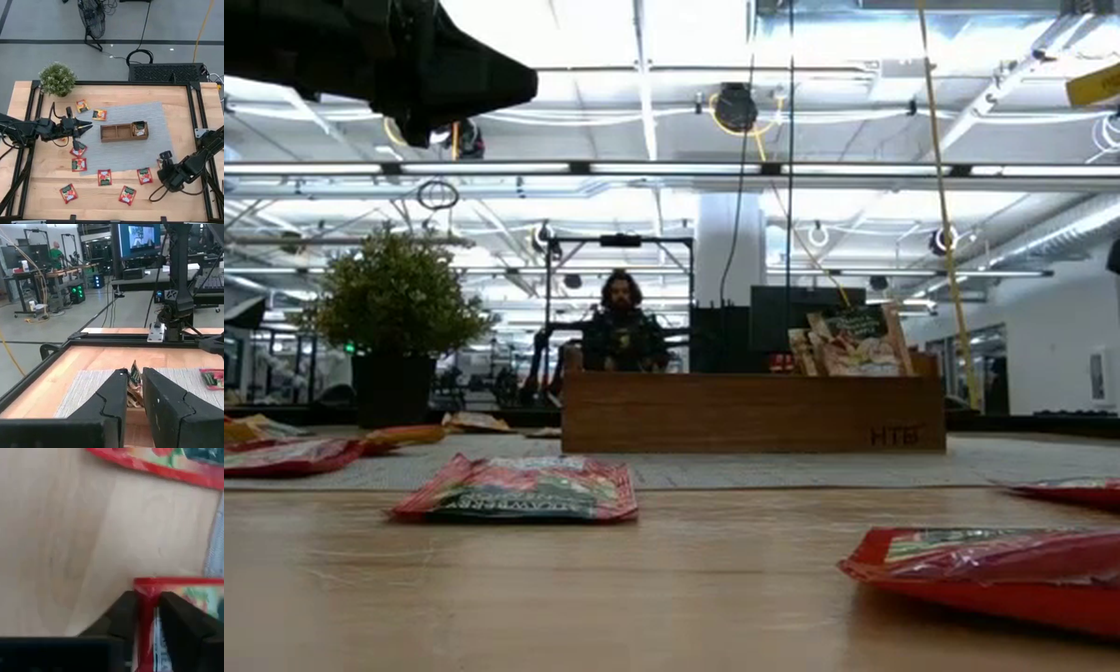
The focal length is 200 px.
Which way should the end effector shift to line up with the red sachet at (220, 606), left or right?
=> Right.
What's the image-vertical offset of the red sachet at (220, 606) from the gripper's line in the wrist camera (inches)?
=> 0.3 inches down.
